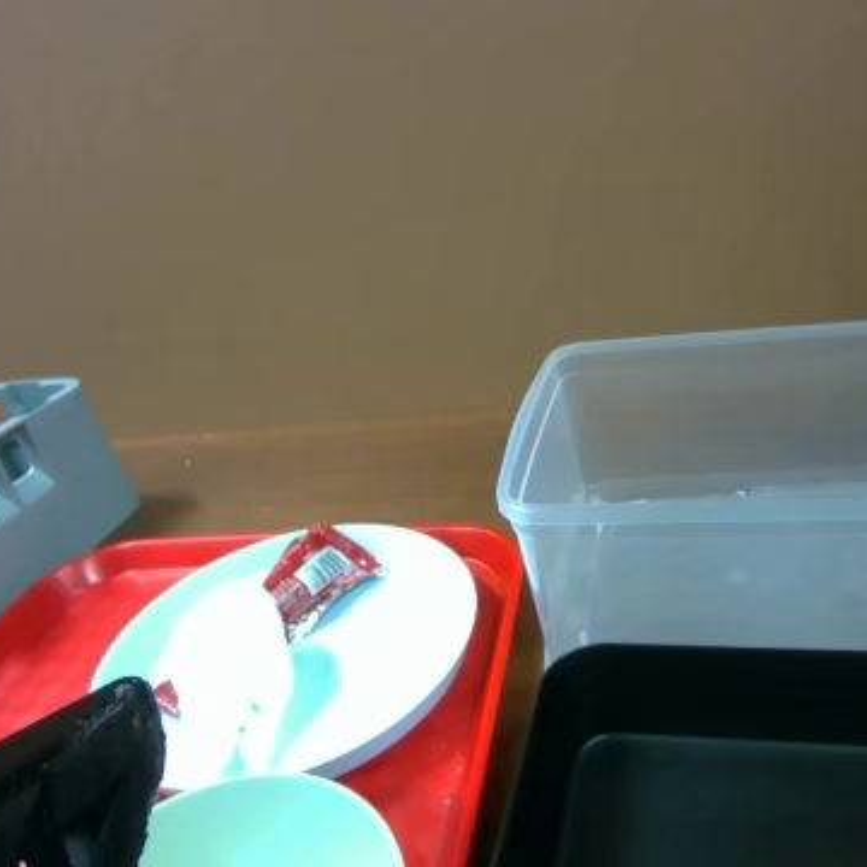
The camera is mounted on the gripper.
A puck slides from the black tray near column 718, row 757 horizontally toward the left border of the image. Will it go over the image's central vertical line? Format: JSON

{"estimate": "yes"}

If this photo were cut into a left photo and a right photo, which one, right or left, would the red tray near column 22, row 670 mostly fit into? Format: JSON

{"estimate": "left"}

